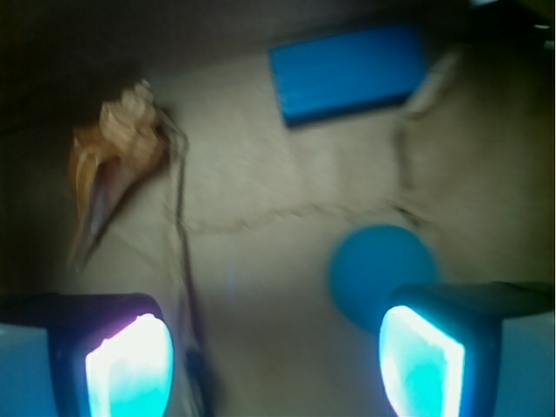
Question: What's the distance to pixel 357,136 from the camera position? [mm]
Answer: about 125 mm

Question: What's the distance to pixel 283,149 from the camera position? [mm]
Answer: about 126 mm

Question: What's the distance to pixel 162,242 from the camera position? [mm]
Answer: about 126 mm

